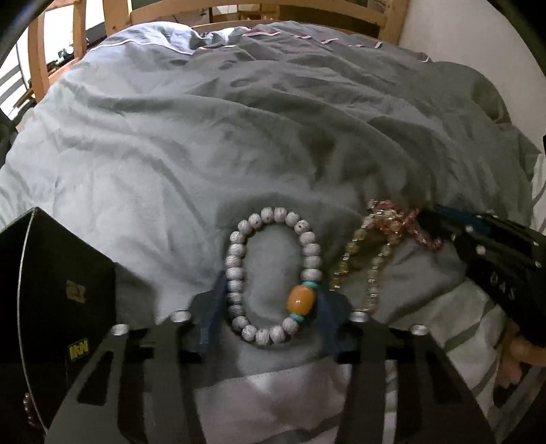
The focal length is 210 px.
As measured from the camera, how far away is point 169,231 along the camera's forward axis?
0.379 ft

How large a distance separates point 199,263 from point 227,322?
1.38 inches

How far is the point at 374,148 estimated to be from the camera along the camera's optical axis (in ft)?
0.482

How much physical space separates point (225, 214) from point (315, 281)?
0.207 ft

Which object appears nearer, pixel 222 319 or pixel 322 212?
pixel 222 319

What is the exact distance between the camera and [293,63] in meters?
0.238

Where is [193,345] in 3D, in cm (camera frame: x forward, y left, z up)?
(6.4, 2.8, -4.3)

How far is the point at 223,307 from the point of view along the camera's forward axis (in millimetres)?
93

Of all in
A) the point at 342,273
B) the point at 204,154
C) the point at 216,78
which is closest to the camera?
the point at 342,273

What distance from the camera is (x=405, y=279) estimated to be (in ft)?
0.381

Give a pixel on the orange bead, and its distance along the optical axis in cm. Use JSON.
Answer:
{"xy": [300, 300], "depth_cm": 9.6}

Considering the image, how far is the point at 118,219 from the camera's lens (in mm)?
116

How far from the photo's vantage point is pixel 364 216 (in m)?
0.132

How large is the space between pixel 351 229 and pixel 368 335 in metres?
0.074

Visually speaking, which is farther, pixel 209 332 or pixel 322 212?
pixel 322 212

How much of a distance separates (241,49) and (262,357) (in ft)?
1.257

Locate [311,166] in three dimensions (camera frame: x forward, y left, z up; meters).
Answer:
(0.150, -0.029, 0.045)

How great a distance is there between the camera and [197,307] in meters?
0.084

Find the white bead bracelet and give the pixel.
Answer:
(273,277)
